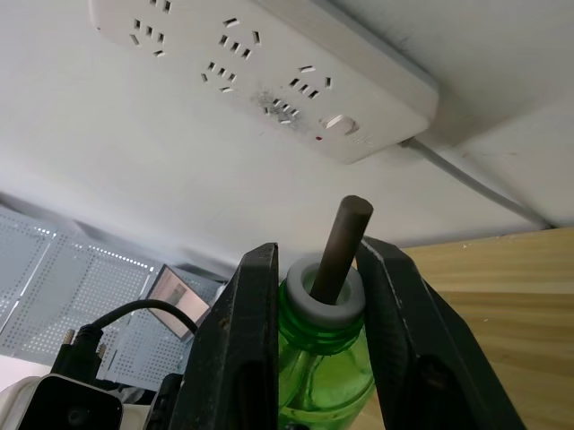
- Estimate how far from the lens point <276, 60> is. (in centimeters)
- 16 cm
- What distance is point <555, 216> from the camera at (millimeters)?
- 275 mm
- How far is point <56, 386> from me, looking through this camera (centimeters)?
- 16 cm
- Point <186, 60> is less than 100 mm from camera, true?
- no
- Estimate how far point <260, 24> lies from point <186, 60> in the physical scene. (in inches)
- 2 in
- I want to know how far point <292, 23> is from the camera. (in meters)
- 0.14 m
